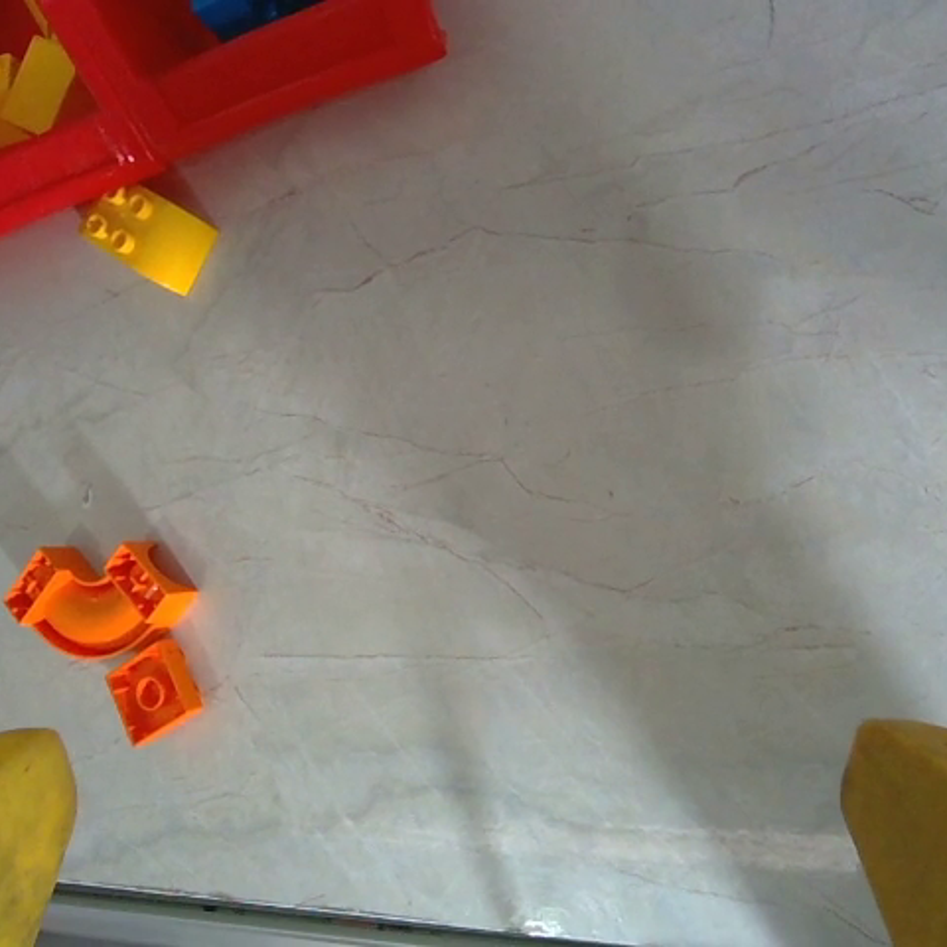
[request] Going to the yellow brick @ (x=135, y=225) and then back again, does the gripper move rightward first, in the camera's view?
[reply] no
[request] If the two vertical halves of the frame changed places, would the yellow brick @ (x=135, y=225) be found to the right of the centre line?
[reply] yes
